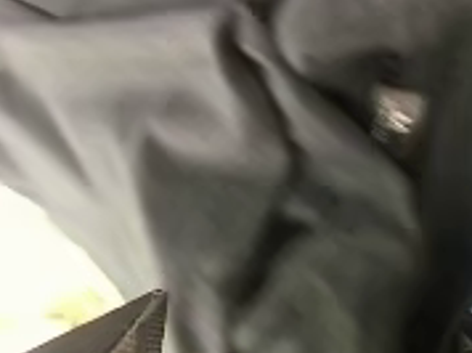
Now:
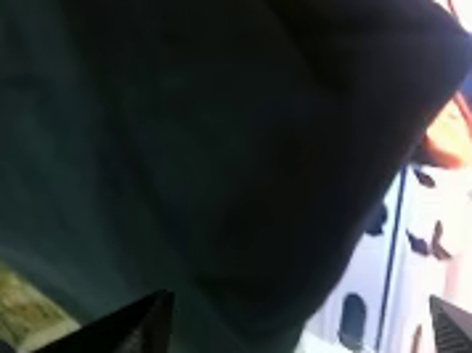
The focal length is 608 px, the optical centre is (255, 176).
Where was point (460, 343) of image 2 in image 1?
on the gripper
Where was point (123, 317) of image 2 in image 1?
on the gripper
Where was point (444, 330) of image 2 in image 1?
on the gripper
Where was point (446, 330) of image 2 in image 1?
on the gripper
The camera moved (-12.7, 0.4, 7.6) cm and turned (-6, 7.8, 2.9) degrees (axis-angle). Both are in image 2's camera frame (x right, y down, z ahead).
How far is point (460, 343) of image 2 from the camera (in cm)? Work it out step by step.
Match in image 1: it moves with the camera, so can't triangulate
Depth ≈ 14.0 cm
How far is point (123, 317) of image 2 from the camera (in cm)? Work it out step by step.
Match in image 1: it moves with the camera, so can't triangulate
Depth ≈ 14.0 cm
